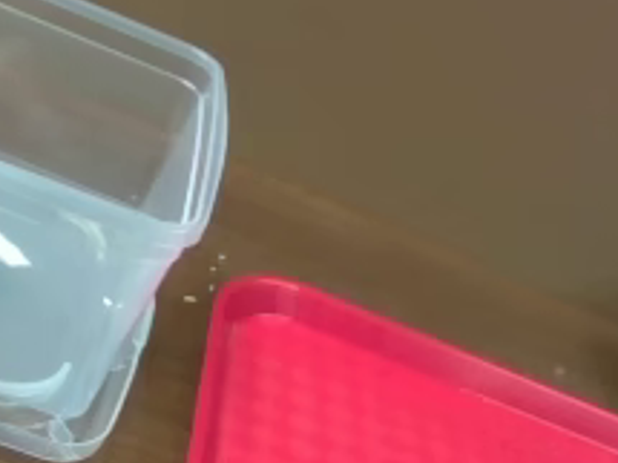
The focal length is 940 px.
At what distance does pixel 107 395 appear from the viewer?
363mm

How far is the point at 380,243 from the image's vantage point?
61.8cm

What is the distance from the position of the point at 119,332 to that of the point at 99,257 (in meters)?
0.039

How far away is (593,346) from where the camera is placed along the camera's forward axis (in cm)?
63.1

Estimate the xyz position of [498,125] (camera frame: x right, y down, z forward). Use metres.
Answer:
(0.121, -0.069, 0.624)

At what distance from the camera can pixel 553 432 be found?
508mm

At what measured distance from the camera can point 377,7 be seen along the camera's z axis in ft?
1.918

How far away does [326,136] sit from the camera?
2.048 ft

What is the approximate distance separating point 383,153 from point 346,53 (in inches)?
2.92

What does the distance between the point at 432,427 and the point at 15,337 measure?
22.6cm

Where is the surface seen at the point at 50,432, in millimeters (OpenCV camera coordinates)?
(-94, 73, 331)

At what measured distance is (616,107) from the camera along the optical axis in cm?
62.0

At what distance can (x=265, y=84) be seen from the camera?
1.992 ft

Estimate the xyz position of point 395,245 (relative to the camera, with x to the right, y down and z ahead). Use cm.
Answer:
(5.5, 1.0, 62.3)

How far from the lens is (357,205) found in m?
0.649

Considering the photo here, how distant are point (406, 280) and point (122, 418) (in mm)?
263

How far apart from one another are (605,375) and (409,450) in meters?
0.215

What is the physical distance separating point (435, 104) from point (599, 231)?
0.149 metres
